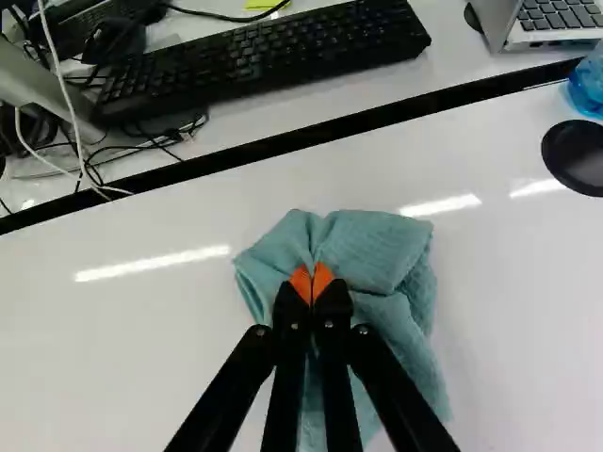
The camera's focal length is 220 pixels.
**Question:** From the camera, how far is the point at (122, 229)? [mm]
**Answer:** 284

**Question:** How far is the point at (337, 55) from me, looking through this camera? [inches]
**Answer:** 10.4

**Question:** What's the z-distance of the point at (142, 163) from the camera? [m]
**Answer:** 0.302

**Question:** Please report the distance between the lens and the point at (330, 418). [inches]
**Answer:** 3.3

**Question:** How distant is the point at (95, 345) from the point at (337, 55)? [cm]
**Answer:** 43.1

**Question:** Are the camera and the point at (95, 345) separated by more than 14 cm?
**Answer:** Yes

